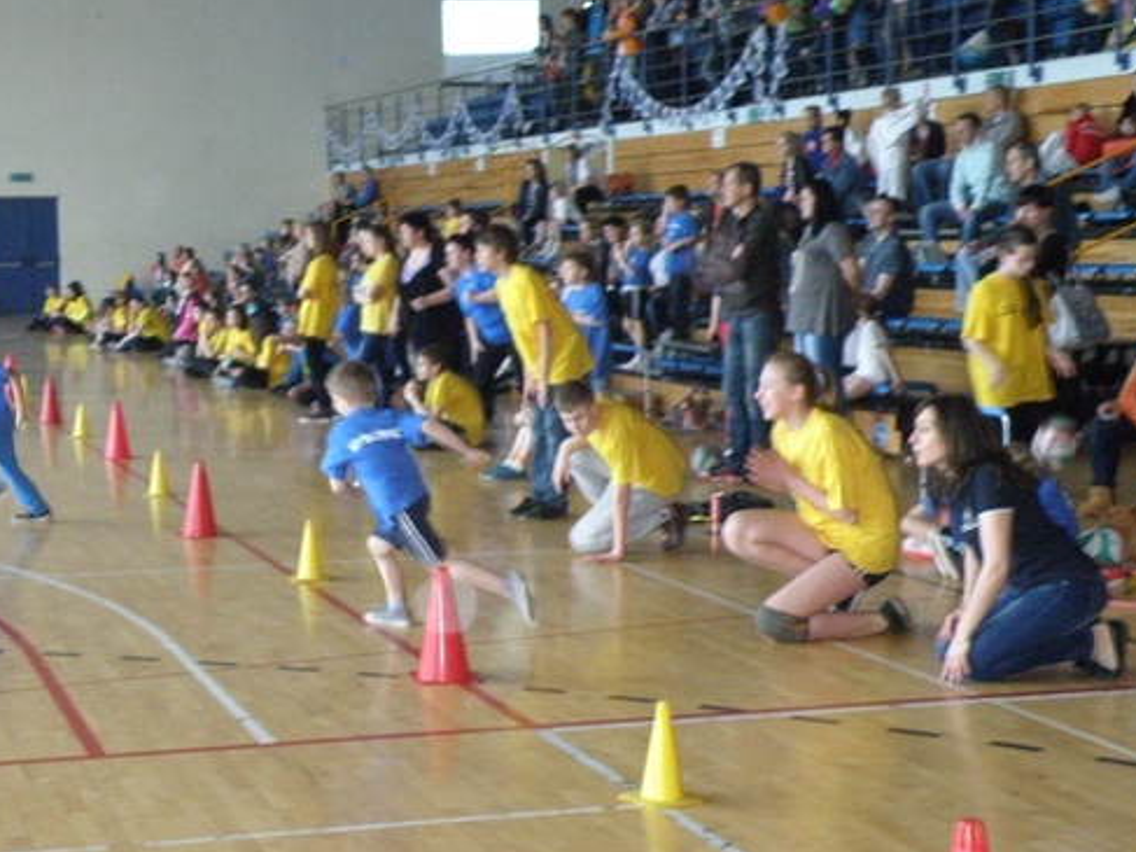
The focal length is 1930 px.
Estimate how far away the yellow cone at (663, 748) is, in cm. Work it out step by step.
Endpoints: (666, 700), (630, 802)
Real size ≈ 34.7 cm
Size in pixels = √((666 − 630)² + (802 − 700)²) = 108 px
Distance from the camera = focal length × real size / size in pixels = 1930 × 34.7 / 108 = 620.1 cm
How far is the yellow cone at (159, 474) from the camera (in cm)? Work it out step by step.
Endpoints: (154, 450), (160, 498)
Real size ≈ 33.4 cm
Size in pixels = √((160 − 154)² + (498 − 450)²) = 48 px
Distance from the camera = focal length × real size / size in pixels = 1930 × 33.4 / 48 = 1343.0 cm
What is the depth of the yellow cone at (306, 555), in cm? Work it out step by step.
Endpoints: (308, 518), (308, 584)
Real size ≈ 34.5 cm
Size in pixels = 584 − 518 = 66 px
Distance from the camera = focal length × real size / size in pixels = 1930 × 34.5 / 66 = 1008.9 cm
